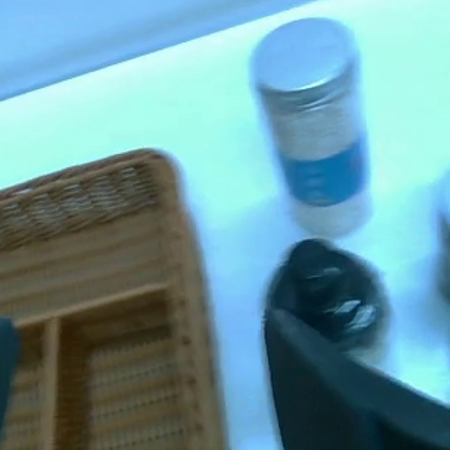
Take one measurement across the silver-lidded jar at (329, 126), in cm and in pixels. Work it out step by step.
Physical span ≈ 5.5 cm
Edge pixels: (271, 132), (364, 123)
Span in pixels = √((364 - 271)² + (132 - 123)²) = 93 px
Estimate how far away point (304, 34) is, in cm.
32.2
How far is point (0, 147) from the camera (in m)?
0.620
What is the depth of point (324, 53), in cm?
31.0
